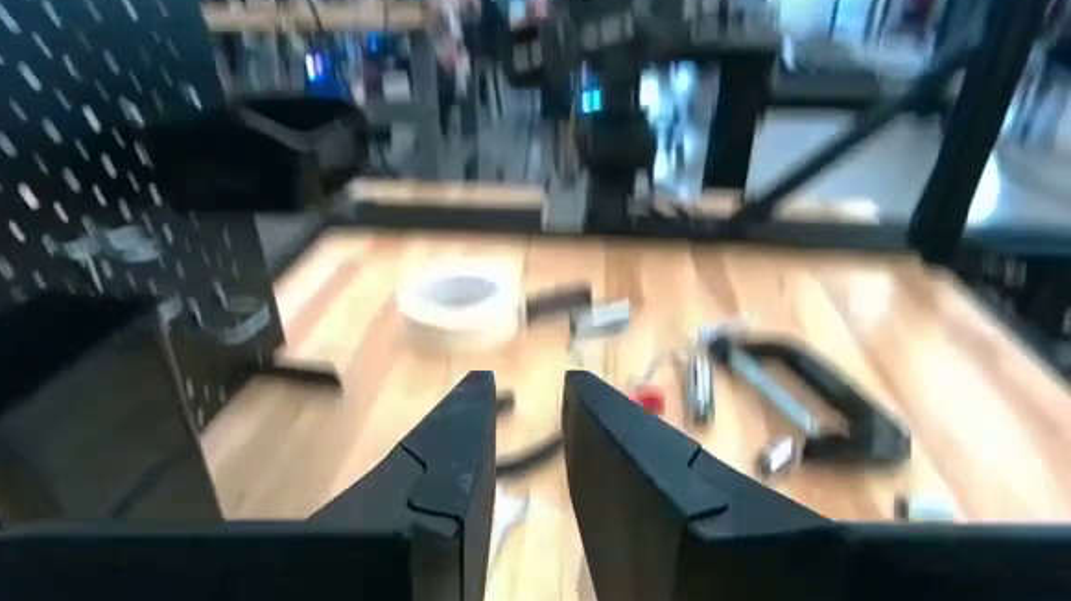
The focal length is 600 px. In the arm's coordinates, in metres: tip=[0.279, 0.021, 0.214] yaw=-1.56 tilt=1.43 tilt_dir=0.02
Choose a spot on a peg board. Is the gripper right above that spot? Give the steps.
Peg board: pixel (52, 56)
Where the gripper would land: below the image
Offset right in the image ≈ -0.215 m
Offset up in the image ≈ 0.212 m
Image right, in the arm's axes = (cos(yaw), sin(yaw)) = (cos(-1.56), sin(-1.56)) = (0.011, -1.000)
Image up, in the arm's axes = (-sin(yaw), cos(yaw)) = (1.000, 0.011)
Move = offset right · image right + offset up · image up = -0.215 · (0.011, -1.000) + 0.212 · (1.000, 0.011) = (0.210, 0.217) m
Goal = tip + move = (0.279, 0.021) + (0.210, 0.217) = (0.489, 0.238) m
Length of the move = √(0.210² + 0.217²) = 0.302 m
Lined up (within 0.02 m)? 0.302 ≥ 0.02, so no
